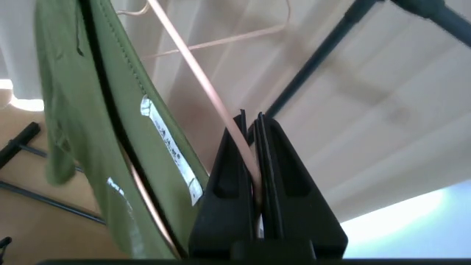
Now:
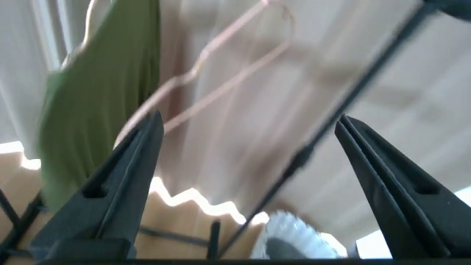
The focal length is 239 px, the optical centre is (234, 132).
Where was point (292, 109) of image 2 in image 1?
[271, 86]
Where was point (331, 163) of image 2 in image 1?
[305, 150]
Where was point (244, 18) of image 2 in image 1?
out of view
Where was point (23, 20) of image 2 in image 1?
out of view
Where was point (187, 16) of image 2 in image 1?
out of view
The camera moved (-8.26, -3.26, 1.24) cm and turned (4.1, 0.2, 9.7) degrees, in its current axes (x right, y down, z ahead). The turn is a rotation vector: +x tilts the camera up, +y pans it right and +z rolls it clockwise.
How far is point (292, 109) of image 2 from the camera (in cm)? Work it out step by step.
In image 1: (271, 86)
Lens distortion: small
Corrected for the turn = (271, 86) rotated by (-4.1, -0.2, -9.7) degrees = (263, 98)
Shift in x = 263 - 292 = -29 px
Pixels from centre = 263 - 234 = 29 px
Depth = (focal length * move right - pixels from centre * move ahead) / shift = (239 * (-8.26) - 29 * 1.24) / (-29) = (-1974.14 - 35.96) / (-29) = -2010.1 / (-29) = 69.3 cm
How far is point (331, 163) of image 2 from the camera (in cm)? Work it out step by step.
In image 1: (305, 150)
Lens distortion: small
Corrected for the turn = (305, 150) rotated by (-4.1, -0.2, -9.7) degrees = (308, 155)
Shift in x = 308 - 331 = -23 px
Pixels from centre = 308 - 234 = 74 px
Depth = (focal length * move right - pixels from centre * move ahead) / shift = (239 * (-8.26) - 74 * 1.24) / (-23) = (-1974.14 - 91.76) / (-23) = -2065.9 / (-23) = 89.8 cm
